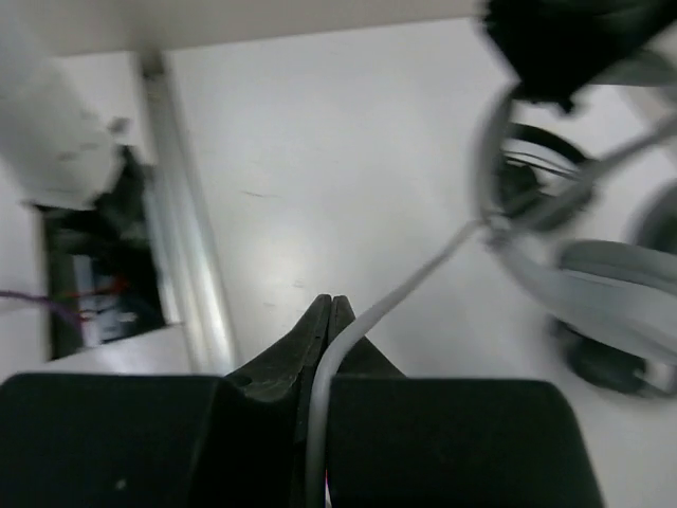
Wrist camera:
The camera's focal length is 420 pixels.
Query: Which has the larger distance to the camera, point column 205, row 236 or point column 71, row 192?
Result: My answer is point column 205, row 236.
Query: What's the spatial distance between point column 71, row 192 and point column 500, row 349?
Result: About 43.9 centimetres.
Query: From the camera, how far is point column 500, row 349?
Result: Looks like 46.9 centimetres.
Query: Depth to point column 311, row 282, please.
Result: The depth is 47.0 centimetres.
